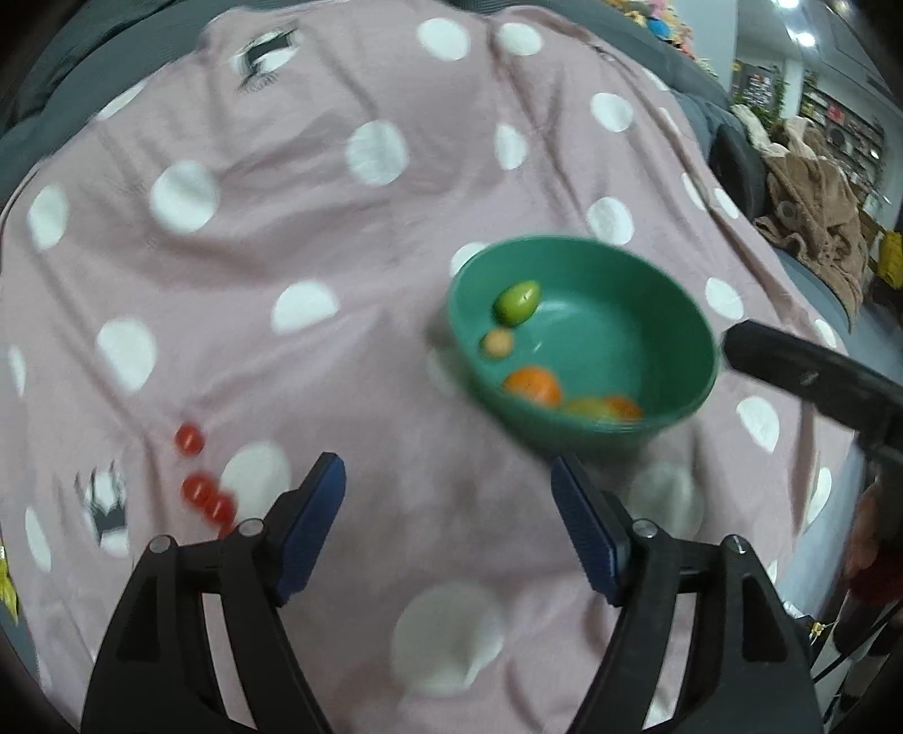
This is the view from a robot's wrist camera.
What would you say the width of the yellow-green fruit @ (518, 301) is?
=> 3.4 cm
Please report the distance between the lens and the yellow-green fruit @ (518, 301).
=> 30.4 cm
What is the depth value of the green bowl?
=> 31.6 cm
